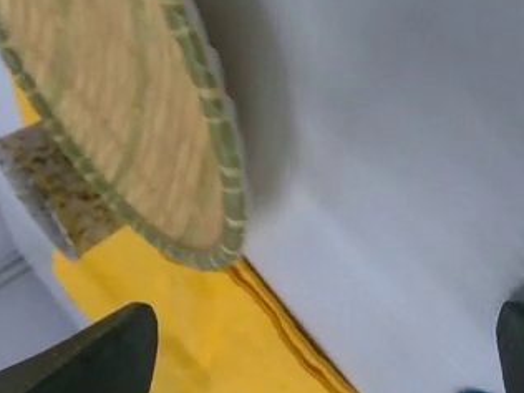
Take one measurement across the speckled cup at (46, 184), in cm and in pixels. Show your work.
Actual span ≈ 6.3 cm
Opposite edges: (7, 136), (96, 243)
Span in pixels = sqrt((96 - 7)^2 + (243 - 136)^2) = 139 px
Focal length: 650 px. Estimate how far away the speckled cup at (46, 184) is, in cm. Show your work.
Distance = focal length * actual span / span in pixels = 650 * 6.3 / 139 = 29.5 cm
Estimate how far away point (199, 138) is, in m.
0.194
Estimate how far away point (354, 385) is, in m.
0.246
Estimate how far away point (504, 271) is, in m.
0.141
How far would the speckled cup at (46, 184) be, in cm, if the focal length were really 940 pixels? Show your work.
Distance = focal length * actual span / span in pixels = 940 * 6.3 / 139 = 42.6 cm
